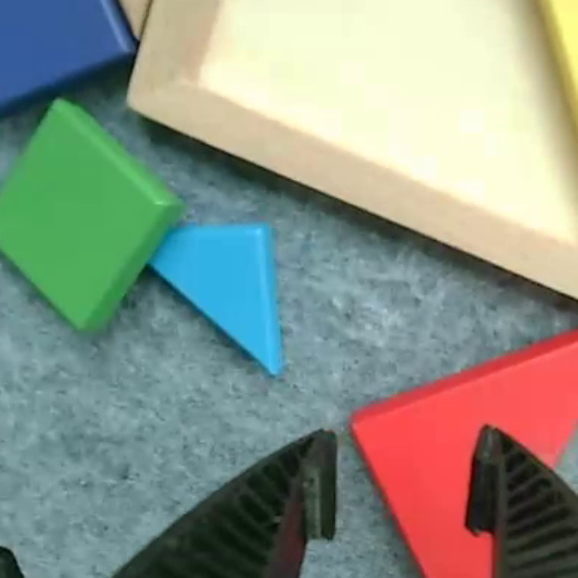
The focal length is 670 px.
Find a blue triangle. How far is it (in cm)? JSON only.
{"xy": [221, 267], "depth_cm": 14.8}
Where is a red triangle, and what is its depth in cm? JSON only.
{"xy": [416, 438], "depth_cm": 15.6}
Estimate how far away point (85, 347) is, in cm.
16.4
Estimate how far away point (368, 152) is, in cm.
14.4
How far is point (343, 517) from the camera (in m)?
0.176
